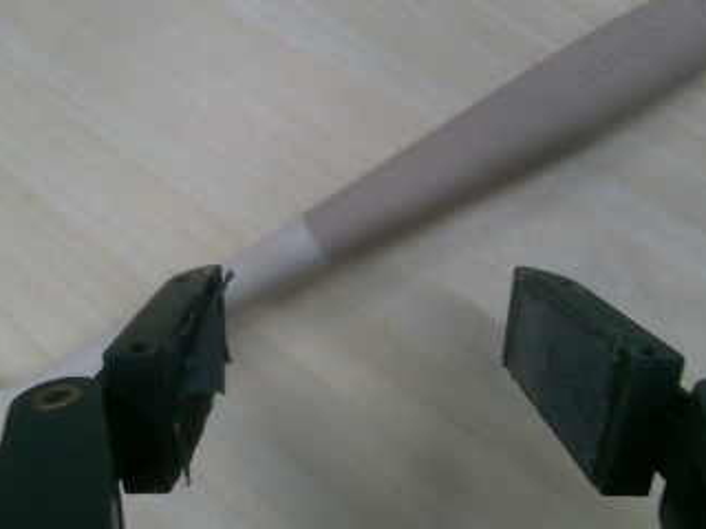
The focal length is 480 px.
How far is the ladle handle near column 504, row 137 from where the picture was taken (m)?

Roughly 0.130 meters.

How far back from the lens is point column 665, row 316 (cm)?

I'd estimate 12.9 centimeters.

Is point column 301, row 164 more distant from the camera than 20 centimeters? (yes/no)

No.

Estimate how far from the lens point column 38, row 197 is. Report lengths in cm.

14.7 centimeters from the camera.

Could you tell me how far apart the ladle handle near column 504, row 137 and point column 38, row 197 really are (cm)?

Around 14.3 centimeters, point to point.

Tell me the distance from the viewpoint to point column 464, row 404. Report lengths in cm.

13.0 centimeters or so.

